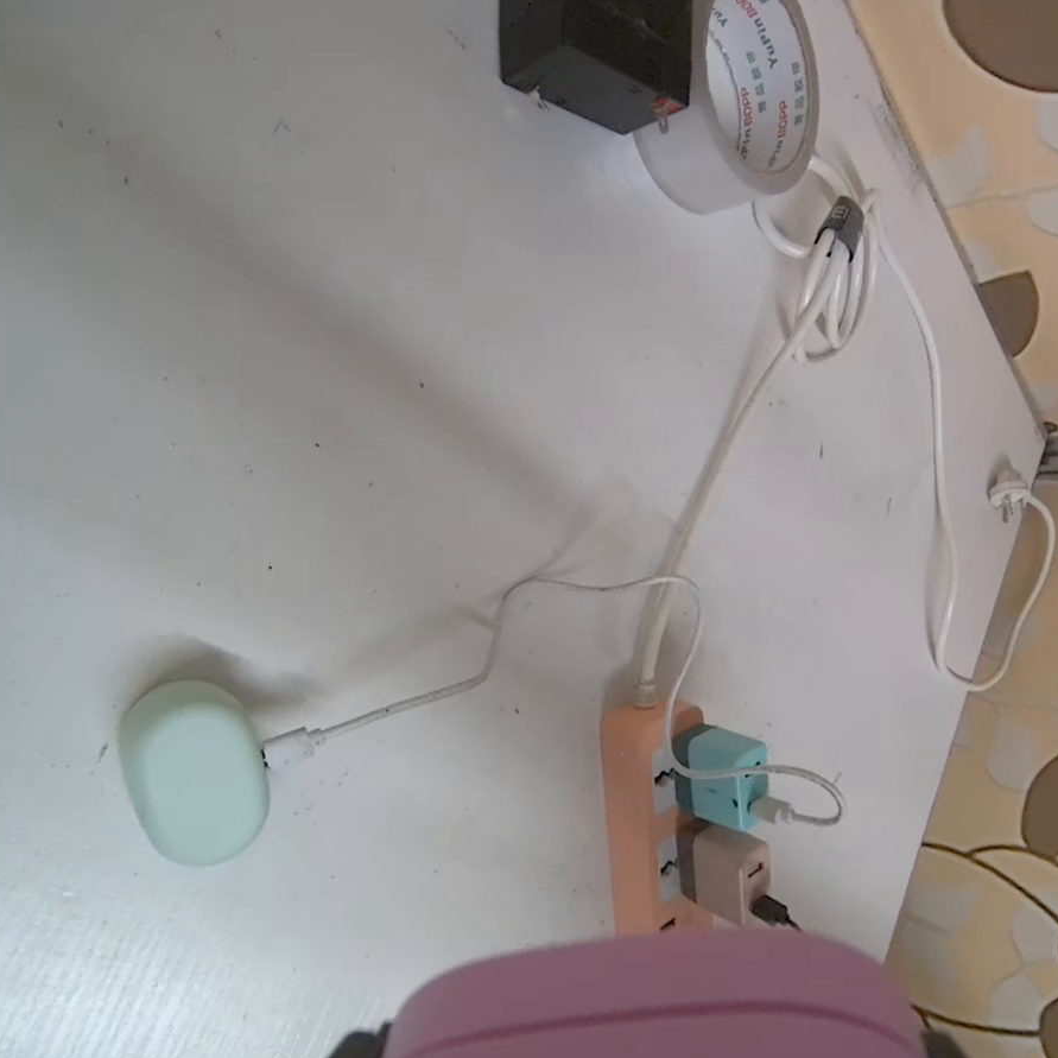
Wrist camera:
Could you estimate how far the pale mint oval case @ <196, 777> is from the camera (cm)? Depth: 26.5 centimetres.
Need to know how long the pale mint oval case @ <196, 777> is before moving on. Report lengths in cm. 6.0 centimetres.
